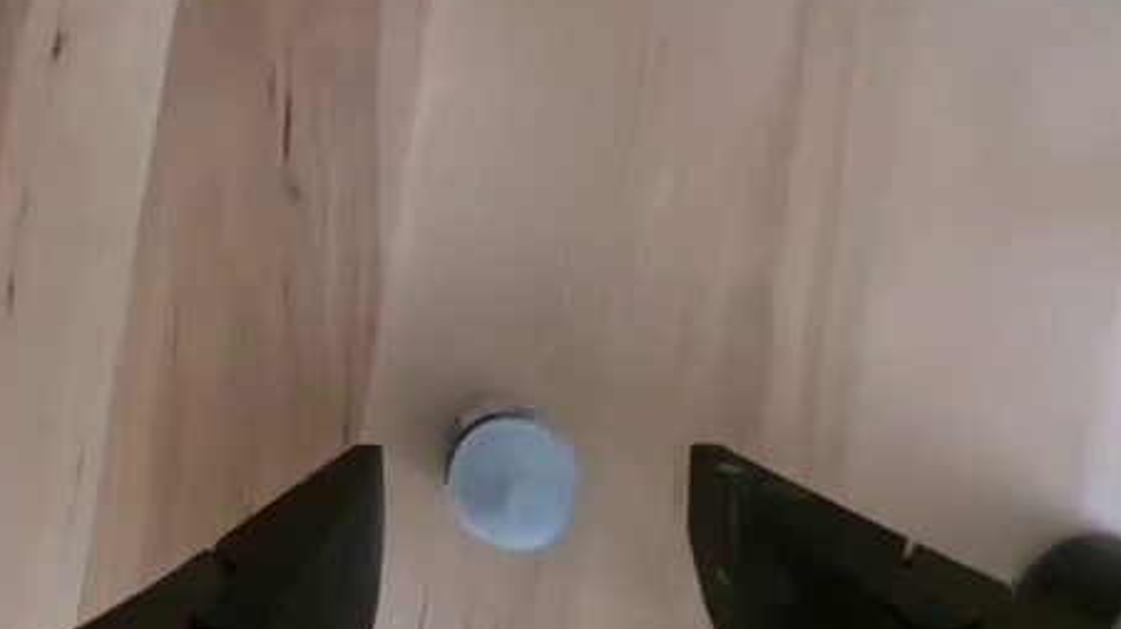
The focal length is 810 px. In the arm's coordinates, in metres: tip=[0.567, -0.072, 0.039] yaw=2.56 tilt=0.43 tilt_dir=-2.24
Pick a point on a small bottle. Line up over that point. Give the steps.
Small bottle: pixel (513, 481)
Going straight down, the gripper lands at: (544, 475)
Offset right in the image ≈ -0.004 m
Offset up in the image ≈ -0.001 m
Image right, in the arm's axes = (cos(yaw), sin(yaw)) = (cos(2.56), sin(2.56)) = (-0.836, 0.549)
Image up, in the arm's axes = (-sin(yaw), cos(yaw)) = (-0.549, -0.836)
Move = offset right × image right + offset up × image up = -0.004 × (-0.836, 0.549) + (-0.001) × (-0.549, -0.836) = (0.004, -0.001) m
New position = tip + move = (0.567, -0.072) + (0.004, -0.001) = (0.571, -0.073) m
Distance to move = √(0.004² + (-0.001)²) = 0.004 m
Already lined up (within 0.02 m)? 0.004 < 0.02, so yes
